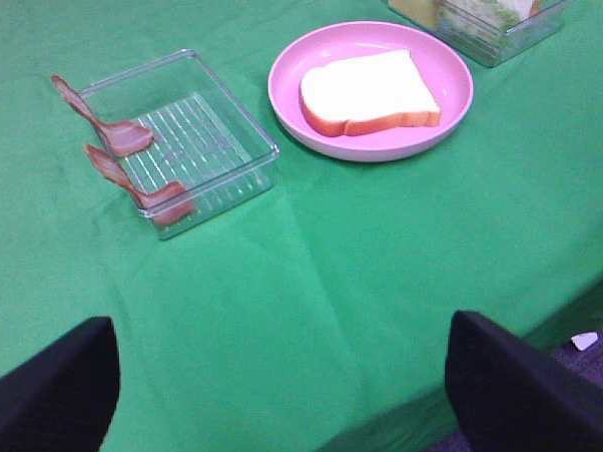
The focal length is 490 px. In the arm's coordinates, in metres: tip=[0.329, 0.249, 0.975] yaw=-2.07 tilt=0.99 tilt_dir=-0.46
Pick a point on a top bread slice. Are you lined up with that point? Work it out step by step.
Top bread slice: at (359, 95)
Where the gripper would land if it went straight down: below the picture
Offset right in the picture ~ 0.073 m
Offset up in the picture ~ 0.352 m
Picture right, in the arm's axes = (cos(yaw), sin(yaw)) = (cos(-2.07), sin(-2.07)) = (-0.479, -0.878)
Picture up, in the arm's axes = (-sin(yaw), cos(yaw)) = (0.878, -0.479)
Move = offset right * picture right + offset up * picture up = 0.073 * (-0.479, -0.878) + 0.352 * (0.878, -0.479) = (0.274, -0.233) m
Goal = tip + move = (0.329, 0.249) + (0.274, -0.233) = (0.603, 0.016) m
Distance to move = sqrt(0.274**2 + (-0.233)**2) = 0.360 m
Lined up (within 0.02 m)? 0.360 >= 0.02, so no
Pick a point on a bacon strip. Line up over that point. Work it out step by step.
Bacon strip: at (127, 137)
Where the gripper would land if it went straight down: below the picture
Offset right in the picture ~ -0.168 m
Offset up in the picture ~ 0.327 m
Picture right, in the arm's axes = (cos(yaw), sin(yaw)) = (cos(-2.07), sin(-2.07)) = (-0.479, -0.878)
Picture up, in the arm's axes = (-sin(yaw), cos(yaw)) = (0.878, -0.479)
Move = offset right * picture right + offset up * picture up = -0.168 * (-0.479, -0.878) + 0.327 * (0.878, -0.479) = (0.368, -0.009) m
Goal = tip + move = (0.329, 0.249) + (0.368, -0.009) = (0.697, 0.240) m
Distance to move = sqrt(0.368**2 + (-0.009)**2) = 0.368 m
Lined up before the move (within 0.02 m)? 0.368 >= 0.02, so no
